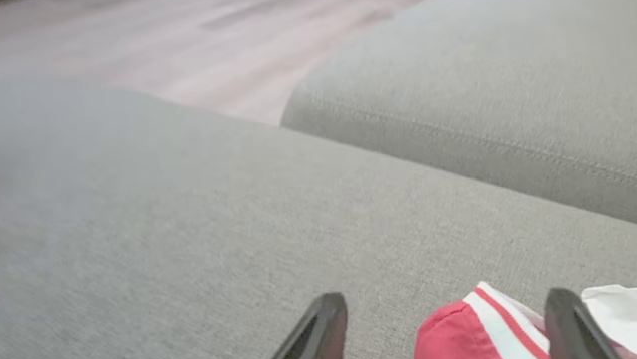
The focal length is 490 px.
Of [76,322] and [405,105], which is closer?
[76,322]

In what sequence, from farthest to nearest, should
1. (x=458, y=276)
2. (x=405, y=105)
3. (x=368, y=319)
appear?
(x=405, y=105), (x=458, y=276), (x=368, y=319)

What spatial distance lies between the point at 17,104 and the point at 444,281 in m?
0.419

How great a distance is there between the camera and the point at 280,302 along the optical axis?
0.249 meters

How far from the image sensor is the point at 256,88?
1488 mm

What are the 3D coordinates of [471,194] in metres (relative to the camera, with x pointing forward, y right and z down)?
(0.346, 0.108, 0.009)

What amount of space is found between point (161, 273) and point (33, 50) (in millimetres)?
1704

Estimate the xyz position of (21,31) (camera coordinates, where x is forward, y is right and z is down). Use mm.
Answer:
(1910, -927, -456)

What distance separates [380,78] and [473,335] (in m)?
0.473

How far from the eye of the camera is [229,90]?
1478 mm

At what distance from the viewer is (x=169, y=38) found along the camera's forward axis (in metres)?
1.831

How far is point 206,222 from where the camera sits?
315mm

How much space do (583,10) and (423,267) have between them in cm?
69.7

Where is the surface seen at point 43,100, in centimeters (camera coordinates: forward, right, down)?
(50.9, -23.4, -6.4)

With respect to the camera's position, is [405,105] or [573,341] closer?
[573,341]

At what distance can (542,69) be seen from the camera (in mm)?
566

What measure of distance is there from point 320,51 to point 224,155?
1.399 metres

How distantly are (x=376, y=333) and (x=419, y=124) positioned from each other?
34.3 cm

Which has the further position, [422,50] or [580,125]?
[422,50]

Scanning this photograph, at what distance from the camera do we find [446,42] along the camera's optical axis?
2.103ft

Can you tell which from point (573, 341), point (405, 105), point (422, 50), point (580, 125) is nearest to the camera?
point (573, 341)

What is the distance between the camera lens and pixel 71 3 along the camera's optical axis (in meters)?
2.184

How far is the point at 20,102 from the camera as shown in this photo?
0.509 meters
